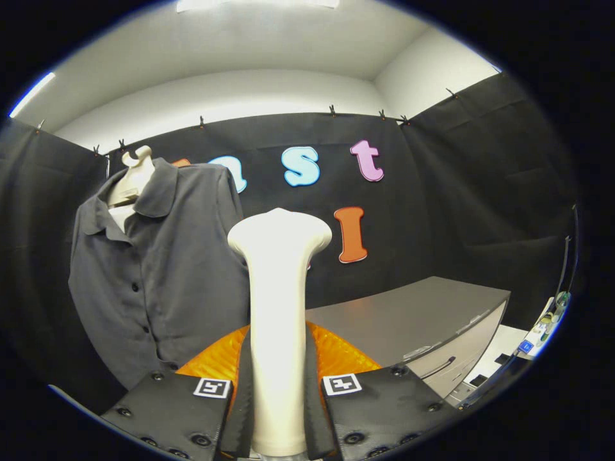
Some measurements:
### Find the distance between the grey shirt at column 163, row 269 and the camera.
Somewhere near 300 millimetres.

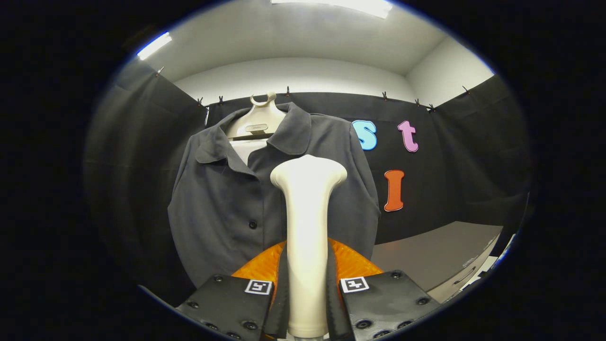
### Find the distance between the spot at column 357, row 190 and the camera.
Somewhere near 269 millimetres.

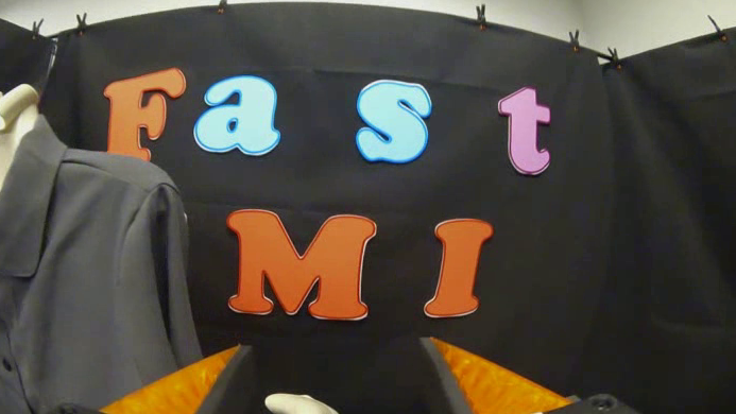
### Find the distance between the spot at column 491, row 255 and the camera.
Somewhere near 971 millimetres.

